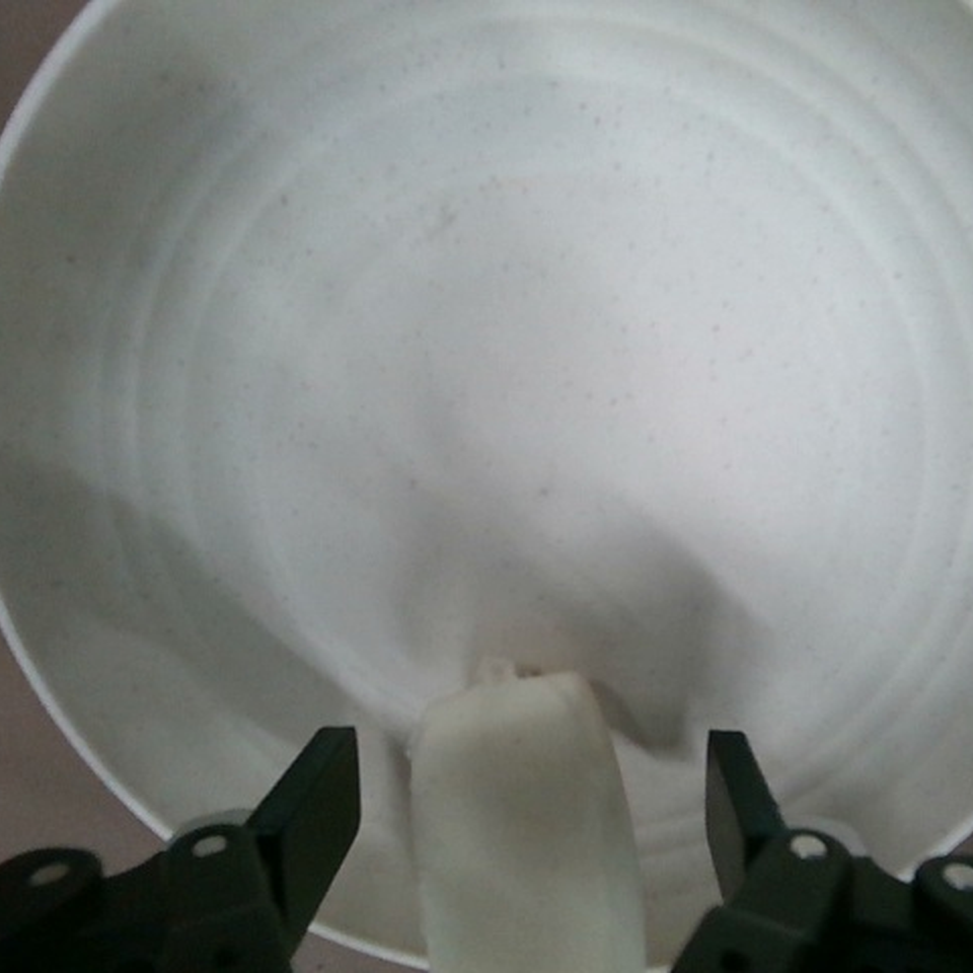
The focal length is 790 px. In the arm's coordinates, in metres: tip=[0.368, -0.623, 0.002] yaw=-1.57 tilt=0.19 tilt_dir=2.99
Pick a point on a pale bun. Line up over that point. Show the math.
Pale bun: at (528, 821)
Spot straight below the gripper: (530, 792)
Gap right in the picture ≈ 0.002 m
Gap up in the picture ≈ 0.012 m (as if seen from straight overhead; perspective puts the point's pixel below the landing spot)
Picture right, in the arm's axes = (cos(yaw), sin(yaw)) = (cos(-1.57), sin(-1.57)) = (0.001, -1.000)
Picture up, in the arm's axes = (-sin(yaw), cos(yaw)) = (1.000, 0.001)
Move = gap right × picture right + gap up × picture up = 0.002 × (0.001, -1.000) + 0.012 × (1.000, 0.001) = (0.012, -0.002) m
Goal = tip + move = (0.368, -0.623) + (0.012, -0.002) = (0.380, -0.625) m
Length of the move = √(0.012² + (-0.002)²) = 0.012 m
Lined up before the move (within 0.02 m)? 0.012 < 0.02, so yes
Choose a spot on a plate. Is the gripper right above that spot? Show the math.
Plate: at (556, 345)
Spot straight below the gripper: (530, 792)
Gap right in the picture ≈ 0.007 m
Gap up in the picture ≈ 0.091 m
Picture right, in the arm's axes = (cos(yaw), sin(yaw)) = (cos(-1.57), sin(-1.57)) = (0.001, -1.000)
Picture up, in the arm's axes = (-sin(yaw), cos(yaw)) = (1.000, 0.001)
Move = gap right × picture right + gap up × picture up = 0.007 × (0.001, -1.000) + 0.091 × (1.000, 0.001) = (0.091, -0.007) m
Goal = tip + move = (0.368, -0.623) + (0.091, -0.007) = (0.459, -0.630) m
Length of the move = √(0.091² + (-0.007)²) = 0.091 m
Lined up (within 0.02 m)? 0.091 ≥ 0.02, so no
